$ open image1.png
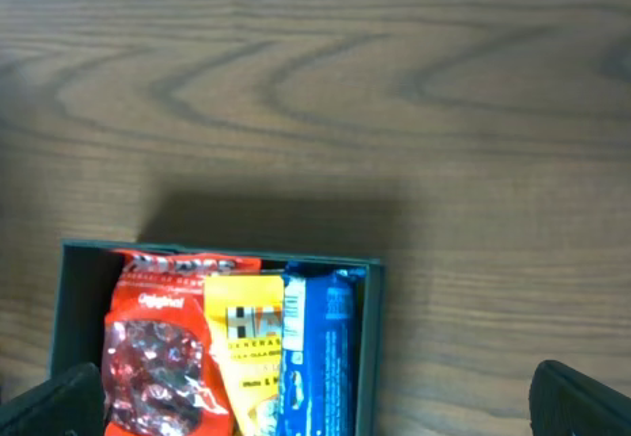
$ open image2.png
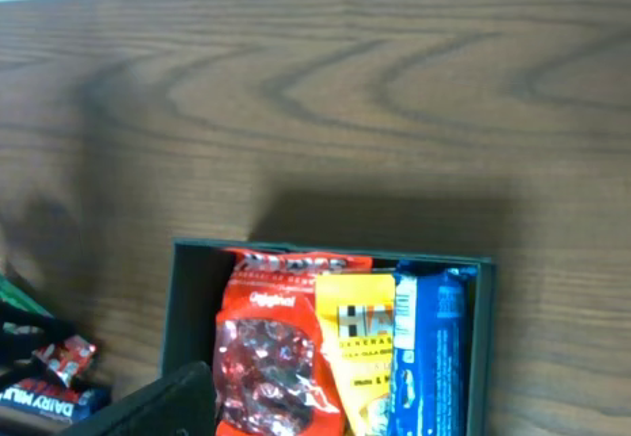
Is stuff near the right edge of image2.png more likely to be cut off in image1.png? No
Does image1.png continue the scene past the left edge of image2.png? No
